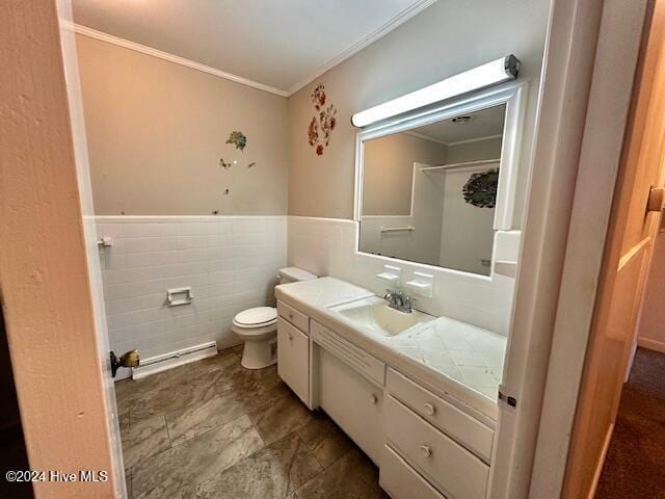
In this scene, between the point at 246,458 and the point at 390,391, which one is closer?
the point at 390,391

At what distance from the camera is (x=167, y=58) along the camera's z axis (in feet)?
6.31

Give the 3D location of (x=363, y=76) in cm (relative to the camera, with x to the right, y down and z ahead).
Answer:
(20, -112, 173)

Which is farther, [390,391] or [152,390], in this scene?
[152,390]

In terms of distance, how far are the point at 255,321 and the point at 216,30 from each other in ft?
6.41

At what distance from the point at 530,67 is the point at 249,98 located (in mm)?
2012

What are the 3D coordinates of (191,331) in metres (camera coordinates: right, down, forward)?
(-1.18, 0.68, 2.23)

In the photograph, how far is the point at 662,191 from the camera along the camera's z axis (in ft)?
2.77

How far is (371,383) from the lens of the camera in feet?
4.12

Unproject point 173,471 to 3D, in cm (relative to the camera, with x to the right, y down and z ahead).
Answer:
(-79, 109, 132)

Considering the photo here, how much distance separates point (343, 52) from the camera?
181 cm

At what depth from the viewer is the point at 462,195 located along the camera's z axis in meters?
1.37

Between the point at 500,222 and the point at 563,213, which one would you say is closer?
the point at 563,213

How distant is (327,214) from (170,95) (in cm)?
145

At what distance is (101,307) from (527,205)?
2.70 ft

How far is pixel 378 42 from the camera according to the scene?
1.62 meters

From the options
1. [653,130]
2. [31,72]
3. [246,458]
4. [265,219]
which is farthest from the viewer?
[265,219]

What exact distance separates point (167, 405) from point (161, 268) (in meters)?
0.96

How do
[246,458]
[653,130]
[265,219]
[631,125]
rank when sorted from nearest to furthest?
[631,125] → [653,130] → [246,458] → [265,219]

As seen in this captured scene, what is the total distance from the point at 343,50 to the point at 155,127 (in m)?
1.44

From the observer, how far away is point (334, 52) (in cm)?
183

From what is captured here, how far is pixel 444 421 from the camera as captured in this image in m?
0.91

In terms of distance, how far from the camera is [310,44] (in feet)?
5.77
